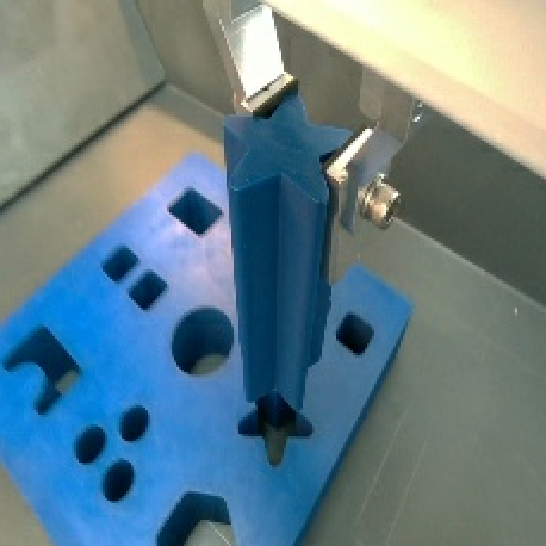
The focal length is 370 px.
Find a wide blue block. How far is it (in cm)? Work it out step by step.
Pixel: (106, 411)
Endpoints: (32, 301), (318, 499)
Size in pixels = sqrt((318 - 32)**2 + (499 - 301)**2) = 348 px
Physical size ~ 22.7 cm
Depth = focal length * physical size / size in pixels = 370 * 22.7 / 348 = 24.1 cm
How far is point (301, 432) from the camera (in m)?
0.246
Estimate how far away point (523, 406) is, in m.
0.292
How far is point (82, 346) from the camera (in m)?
0.253
